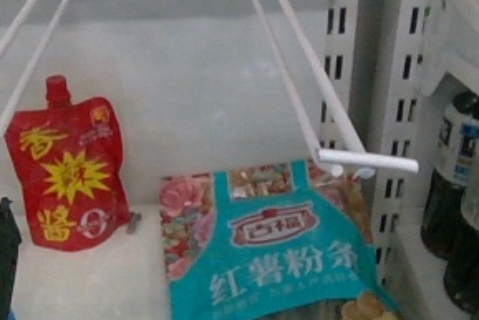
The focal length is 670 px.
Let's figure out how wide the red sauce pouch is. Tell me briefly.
About 9.3 cm across.

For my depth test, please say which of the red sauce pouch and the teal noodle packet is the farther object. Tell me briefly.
I think the red sauce pouch.

